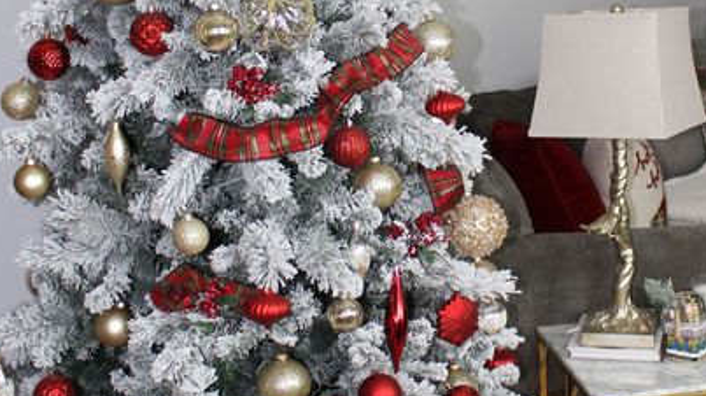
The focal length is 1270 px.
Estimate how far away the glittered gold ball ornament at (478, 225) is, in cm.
236.3
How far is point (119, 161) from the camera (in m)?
2.109
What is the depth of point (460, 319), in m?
2.275
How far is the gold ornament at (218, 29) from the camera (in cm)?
201.0
